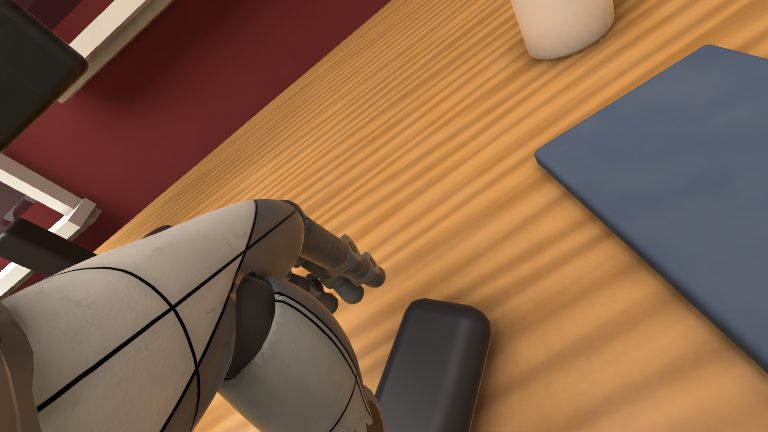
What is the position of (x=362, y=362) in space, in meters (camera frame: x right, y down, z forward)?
(-0.016, 0.112, 0.262)

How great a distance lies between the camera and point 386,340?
262 millimetres

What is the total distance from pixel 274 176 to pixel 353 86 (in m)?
0.221

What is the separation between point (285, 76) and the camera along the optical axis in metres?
1.280

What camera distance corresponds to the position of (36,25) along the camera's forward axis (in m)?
0.409

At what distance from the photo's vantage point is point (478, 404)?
201 millimetres

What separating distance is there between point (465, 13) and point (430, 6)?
0.468ft

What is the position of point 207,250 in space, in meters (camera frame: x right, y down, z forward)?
(-0.040, 0.008, 0.078)

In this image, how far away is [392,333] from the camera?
0.263m

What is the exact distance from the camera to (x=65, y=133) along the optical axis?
1177 mm

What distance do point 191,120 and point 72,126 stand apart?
36.9 cm

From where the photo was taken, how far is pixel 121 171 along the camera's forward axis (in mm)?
1296

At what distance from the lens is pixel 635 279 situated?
0.641 ft

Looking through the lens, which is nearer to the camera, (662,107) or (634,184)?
(634,184)

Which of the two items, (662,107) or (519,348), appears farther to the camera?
(662,107)

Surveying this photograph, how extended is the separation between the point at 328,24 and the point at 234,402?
4.489ft

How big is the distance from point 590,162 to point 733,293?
0.111 meters

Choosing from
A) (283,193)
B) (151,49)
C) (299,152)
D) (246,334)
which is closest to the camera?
(246,334)

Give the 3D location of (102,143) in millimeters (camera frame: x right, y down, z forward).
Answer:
(-1009, -260, 1226)

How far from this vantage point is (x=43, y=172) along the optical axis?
1.223 m

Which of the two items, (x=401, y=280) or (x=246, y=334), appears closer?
(x=246, y=334)

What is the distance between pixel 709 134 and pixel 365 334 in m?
0.265

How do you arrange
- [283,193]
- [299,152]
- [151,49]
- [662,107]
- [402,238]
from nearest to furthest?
1. [662,107]
2. [402,238]
3. [283,193]
4. [299,152]
5. [151,49]
